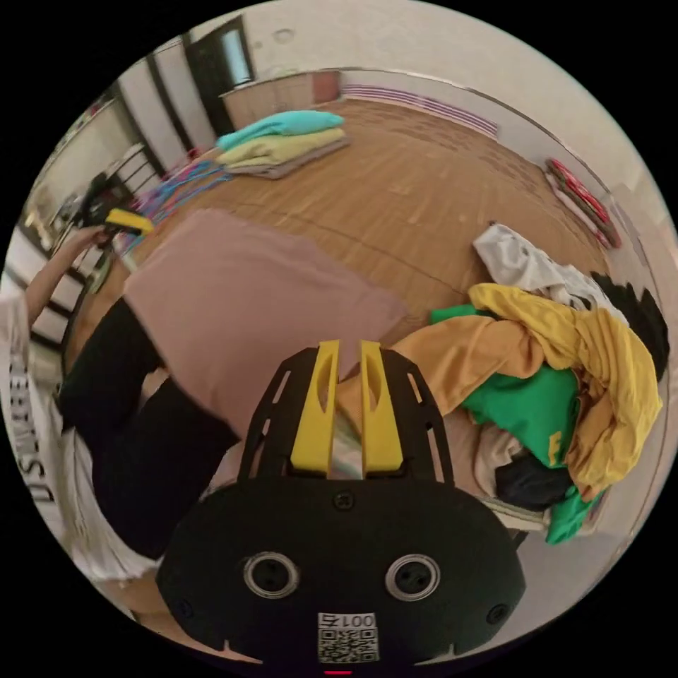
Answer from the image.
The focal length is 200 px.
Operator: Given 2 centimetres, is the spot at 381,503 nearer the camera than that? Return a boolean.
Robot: False
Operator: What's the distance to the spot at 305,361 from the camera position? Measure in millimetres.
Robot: 99 millimetres
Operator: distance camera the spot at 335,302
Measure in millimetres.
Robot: 266 millimetres
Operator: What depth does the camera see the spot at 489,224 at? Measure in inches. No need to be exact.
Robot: 13 inches
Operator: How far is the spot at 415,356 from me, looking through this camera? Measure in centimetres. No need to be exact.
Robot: 21 centimetres
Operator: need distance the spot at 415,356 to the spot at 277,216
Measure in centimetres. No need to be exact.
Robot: 35 centimetres
